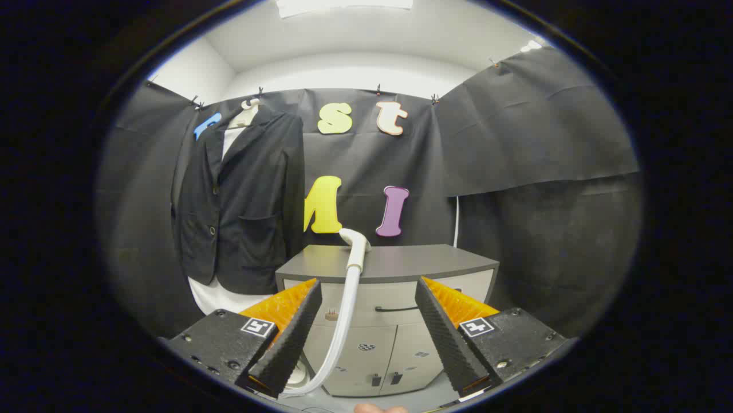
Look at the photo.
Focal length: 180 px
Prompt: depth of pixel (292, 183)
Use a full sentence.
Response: The camera sees pixel (292, 183) at a depth of 17.9 in.

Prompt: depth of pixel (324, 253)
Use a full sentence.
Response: The camera sees pixel (324, 253) at a depth of 20.2 in.

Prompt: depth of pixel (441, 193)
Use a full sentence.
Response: The camera sees pixel (441, 193) at a depth of 38.9 in.

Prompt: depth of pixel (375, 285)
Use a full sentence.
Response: The camera sees pixel (375, 285) at a depth of 13.3 in.

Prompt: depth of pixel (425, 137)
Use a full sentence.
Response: The camera sees pixel (425, 137) at a depth of 39.7 in.

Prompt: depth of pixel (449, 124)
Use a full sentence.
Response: The camera sees pixel (449, 124) at a depth of 34.7 in.

